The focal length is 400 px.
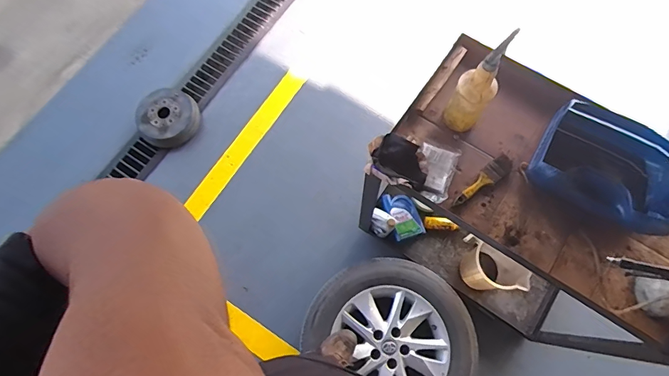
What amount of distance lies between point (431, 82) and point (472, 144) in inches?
7.67

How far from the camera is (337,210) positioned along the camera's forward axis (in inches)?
69.42

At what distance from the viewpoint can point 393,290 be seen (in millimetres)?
1487

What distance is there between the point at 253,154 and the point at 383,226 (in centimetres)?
71.1

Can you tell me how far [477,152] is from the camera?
3.243 ft

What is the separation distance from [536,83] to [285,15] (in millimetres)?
1469

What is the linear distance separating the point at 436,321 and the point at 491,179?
0.714 metres

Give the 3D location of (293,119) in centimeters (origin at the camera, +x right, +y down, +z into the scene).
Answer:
(-19.0, -31.9, 184.1)

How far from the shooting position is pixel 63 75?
5.986 feet

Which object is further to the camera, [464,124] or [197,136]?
[197,136]

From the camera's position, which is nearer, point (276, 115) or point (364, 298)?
point (364, 298)

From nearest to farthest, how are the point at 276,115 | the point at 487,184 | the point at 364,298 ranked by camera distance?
the point at 487,184 < the point at 364,298 < the point at 276,115

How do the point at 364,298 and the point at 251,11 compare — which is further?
the point at 251,11

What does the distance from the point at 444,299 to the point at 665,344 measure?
69.9 centimetres

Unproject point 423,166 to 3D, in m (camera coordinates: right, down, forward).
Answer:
(0.218, -0.053, 0.969)

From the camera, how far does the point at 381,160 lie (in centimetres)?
95.4

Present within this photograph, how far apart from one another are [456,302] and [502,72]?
32.92 inches

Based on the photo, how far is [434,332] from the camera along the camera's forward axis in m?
1.444

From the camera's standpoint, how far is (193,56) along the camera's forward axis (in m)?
2.169

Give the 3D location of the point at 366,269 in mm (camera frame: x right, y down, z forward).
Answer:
(121, 306, 1488)

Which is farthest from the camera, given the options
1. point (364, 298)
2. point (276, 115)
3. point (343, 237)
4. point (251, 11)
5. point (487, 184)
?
point (251, 11)

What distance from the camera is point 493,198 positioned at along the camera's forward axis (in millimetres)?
959

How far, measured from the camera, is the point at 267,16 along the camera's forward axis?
7.212 ft
